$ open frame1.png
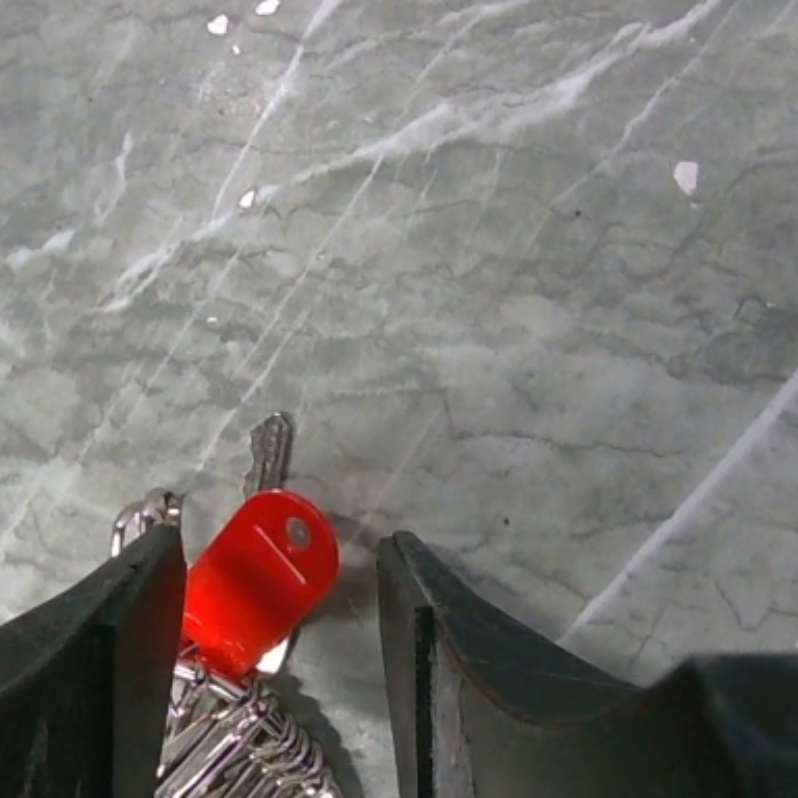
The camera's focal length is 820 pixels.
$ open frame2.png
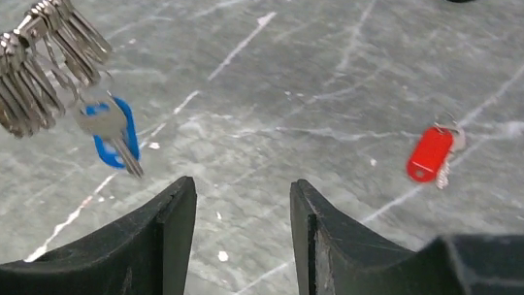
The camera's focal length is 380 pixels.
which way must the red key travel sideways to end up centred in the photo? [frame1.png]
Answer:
right
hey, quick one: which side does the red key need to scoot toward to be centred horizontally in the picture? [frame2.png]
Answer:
left
